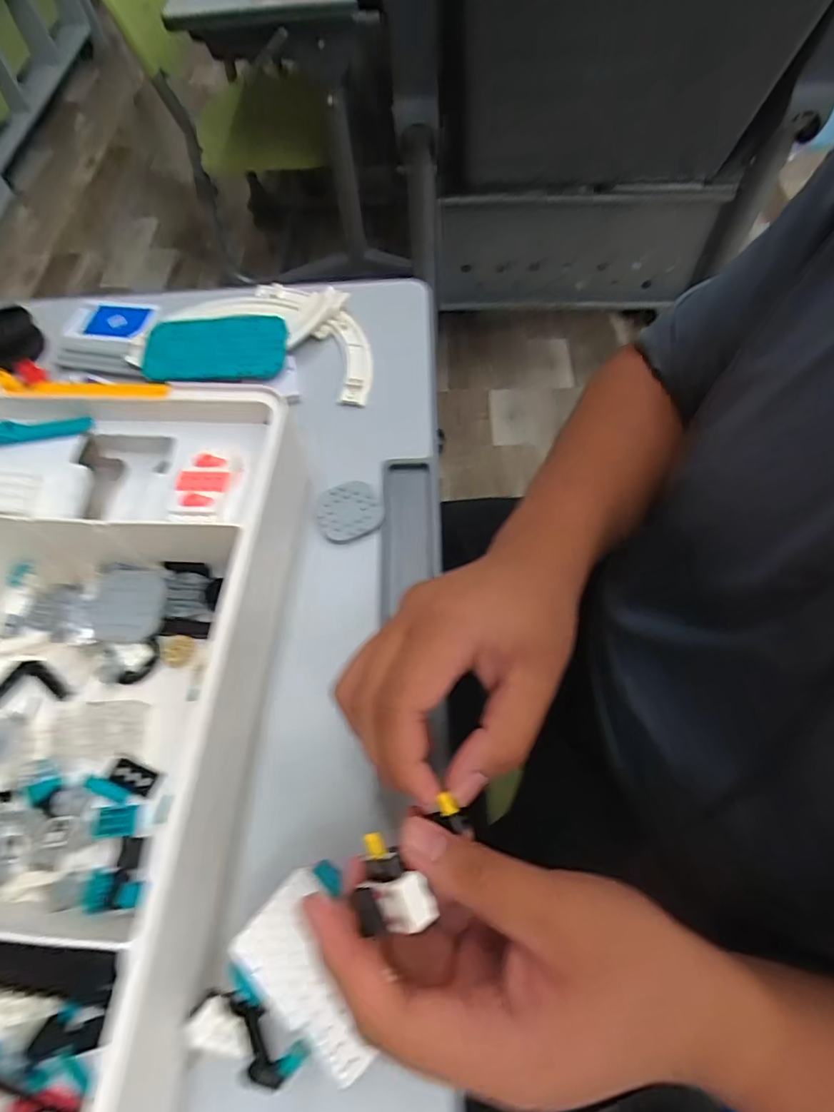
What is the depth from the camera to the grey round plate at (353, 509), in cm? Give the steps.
Edges: (314, 513), (383, 513)
Physical size across the view ≈ 5.2 cm
Apparent size = 383 - 314 = 69 px
Focal length ≈ 540 px
Distance from the camera = focal length * physical size / apparent size = 540 * 5.2 / 69 = 40.7 cm
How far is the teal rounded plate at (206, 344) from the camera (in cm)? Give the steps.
Edges: (143, 350), (286, 348)
Physical size across the view ≈ 12.8 cm
Apparent size = sqrt((286 - 143)^2 + (350 - 348)^2) = 143 px
Distance from the camera = focal length * physical size / apparent size = 540 * 12.8 / 143 = 48.3 cm
